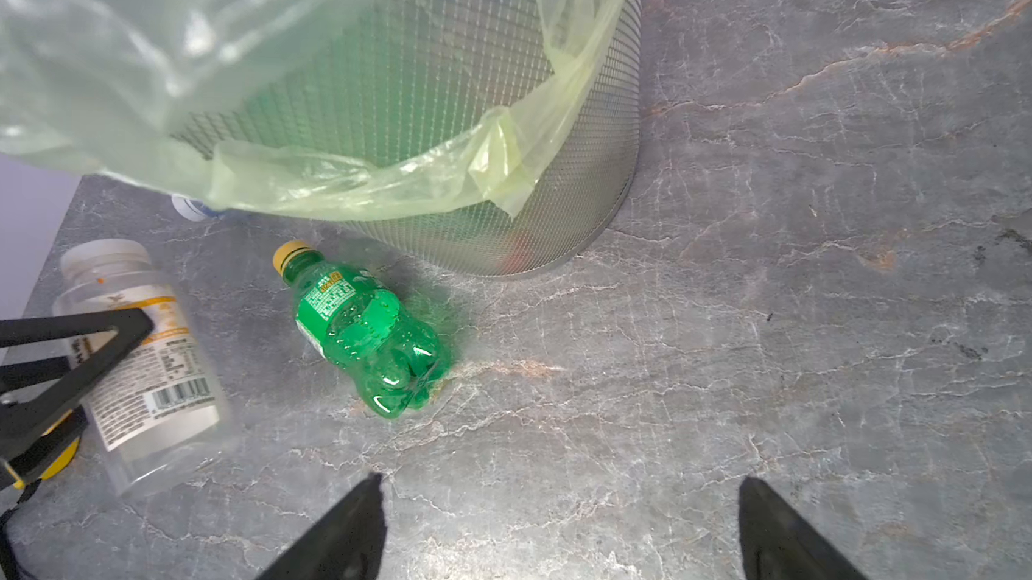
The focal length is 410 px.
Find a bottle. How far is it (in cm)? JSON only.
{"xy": [356, 323], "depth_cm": 27.3}
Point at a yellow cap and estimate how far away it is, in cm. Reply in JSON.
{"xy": [291, 247], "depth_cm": 32.6}
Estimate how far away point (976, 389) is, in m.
0.238
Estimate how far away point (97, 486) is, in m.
0.365
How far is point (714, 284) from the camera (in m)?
0.285
